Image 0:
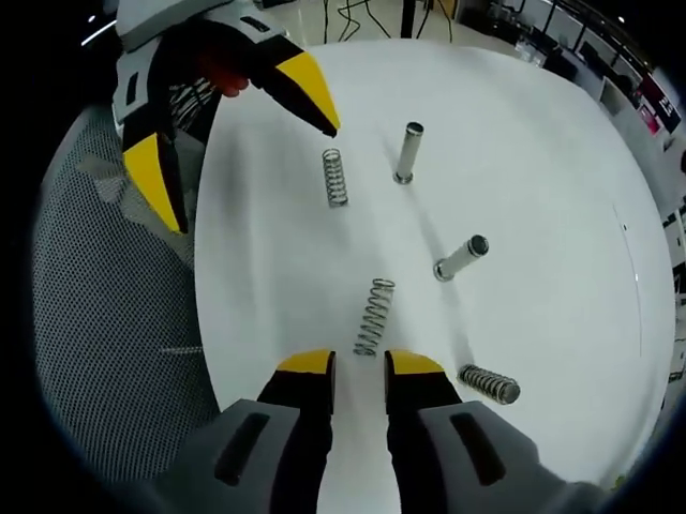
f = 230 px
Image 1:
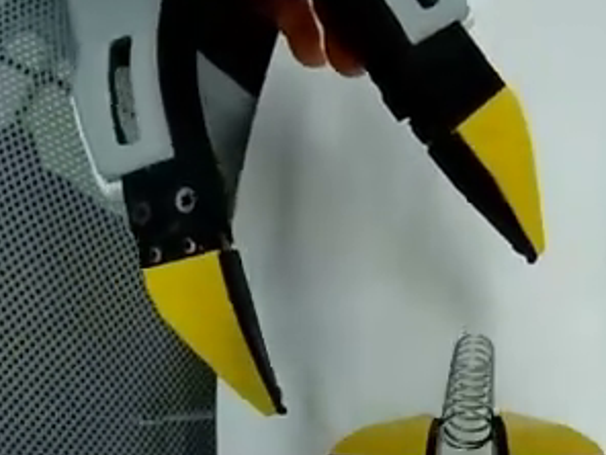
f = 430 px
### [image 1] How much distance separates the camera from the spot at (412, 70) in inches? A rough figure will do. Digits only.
4

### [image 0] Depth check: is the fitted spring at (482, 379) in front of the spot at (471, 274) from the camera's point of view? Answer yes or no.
Yes

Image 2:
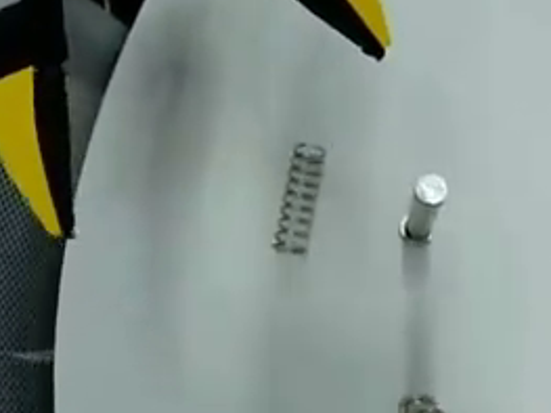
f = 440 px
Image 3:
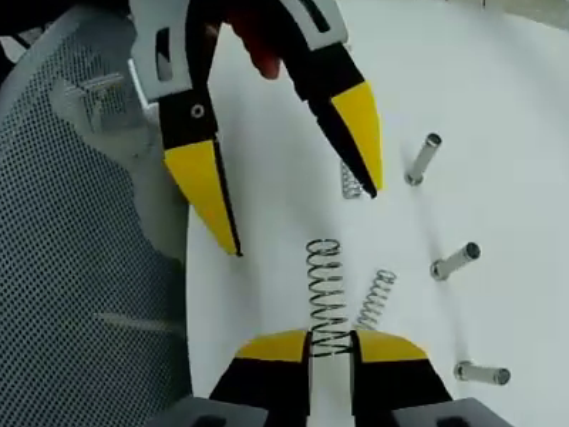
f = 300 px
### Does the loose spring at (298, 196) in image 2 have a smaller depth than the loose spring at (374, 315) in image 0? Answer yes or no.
No

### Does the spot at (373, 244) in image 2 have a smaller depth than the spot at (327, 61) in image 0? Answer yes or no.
Yes

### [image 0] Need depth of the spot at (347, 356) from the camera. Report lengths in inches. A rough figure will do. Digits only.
6

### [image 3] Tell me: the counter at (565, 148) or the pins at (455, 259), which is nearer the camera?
pins

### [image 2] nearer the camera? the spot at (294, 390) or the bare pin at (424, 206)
bare pin at (424, 206)

